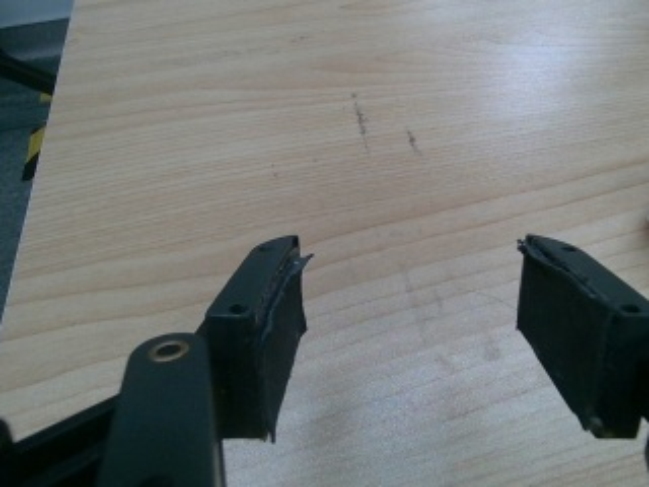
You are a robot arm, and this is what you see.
> Which sits closer to the camera, the surface at [605, 260] or the surface at [175, 65], in this frame?
surface at [605, 260]
> Which sits closer to the camera, the surface at [394, 260] or the surface at [625, 297], in this frame?
surface at [625, 297]
> Which sits closer to the camera, the surface at [5, 110] or the surface at [449, 283], in this frame?
surface at [449, 283]
